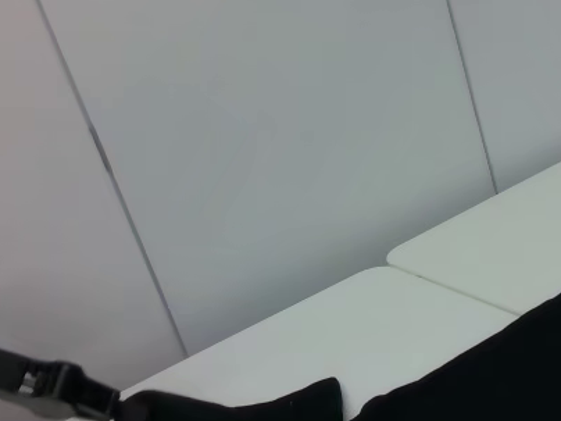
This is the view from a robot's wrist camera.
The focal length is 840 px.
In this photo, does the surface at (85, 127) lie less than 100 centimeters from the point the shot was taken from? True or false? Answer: True
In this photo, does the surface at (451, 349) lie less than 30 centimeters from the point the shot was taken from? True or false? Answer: False
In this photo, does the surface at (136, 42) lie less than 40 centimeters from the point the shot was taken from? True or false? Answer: False
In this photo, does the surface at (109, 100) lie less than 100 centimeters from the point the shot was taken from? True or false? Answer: True
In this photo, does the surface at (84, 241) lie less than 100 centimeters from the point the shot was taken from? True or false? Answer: True
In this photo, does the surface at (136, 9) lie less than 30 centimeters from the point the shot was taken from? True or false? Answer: False
